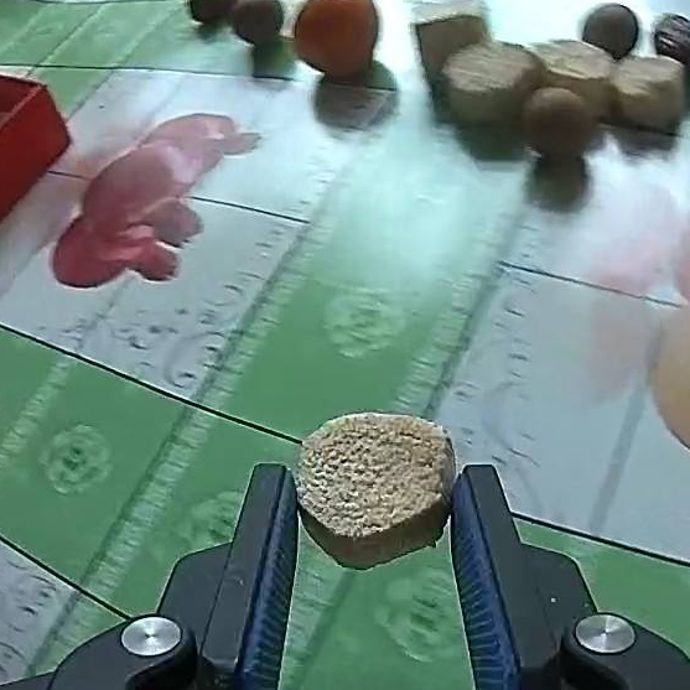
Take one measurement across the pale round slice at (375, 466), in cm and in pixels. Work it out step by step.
Actual span ~ 2.7 cm
Endpoints: (375, 411), (375, 566)
Span in the image = 566 - 411 = 155 px
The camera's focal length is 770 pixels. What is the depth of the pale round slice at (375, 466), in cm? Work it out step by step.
Distance = focal length * actual span / span in the image = 770 * 2.7 / 155 = 13.4 cm
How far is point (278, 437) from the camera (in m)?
0.192
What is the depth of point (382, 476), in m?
0.123
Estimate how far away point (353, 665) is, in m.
0.152
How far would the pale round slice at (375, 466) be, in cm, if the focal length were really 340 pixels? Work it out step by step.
Distance = focal length * actual span / span in the image = 340 * 2.7 / 155 = 5.9 cm
